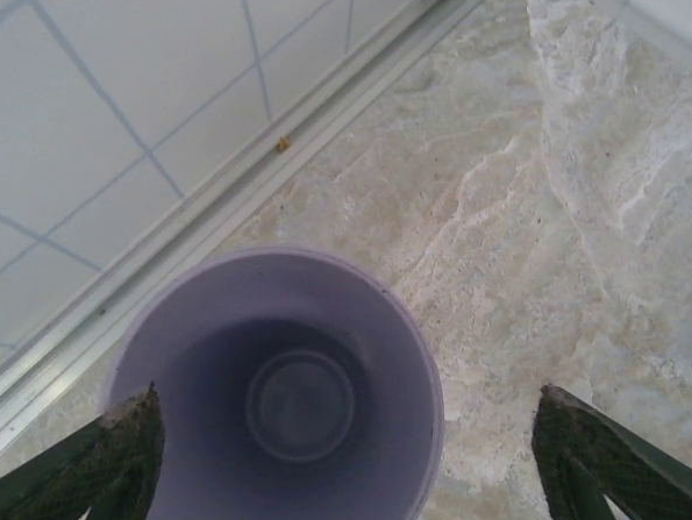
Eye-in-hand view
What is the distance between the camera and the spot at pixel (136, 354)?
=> Approximately 0.121 metres.
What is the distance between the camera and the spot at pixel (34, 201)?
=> Approximately 0.209 metres.
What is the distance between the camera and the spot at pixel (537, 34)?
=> Approximately 0.314 metres.
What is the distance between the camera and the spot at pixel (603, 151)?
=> Approximately 0.288 metres.
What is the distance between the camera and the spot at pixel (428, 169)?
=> Approximately 0.280 metres.
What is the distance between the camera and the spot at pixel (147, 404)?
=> Approximately 0.088 metres.
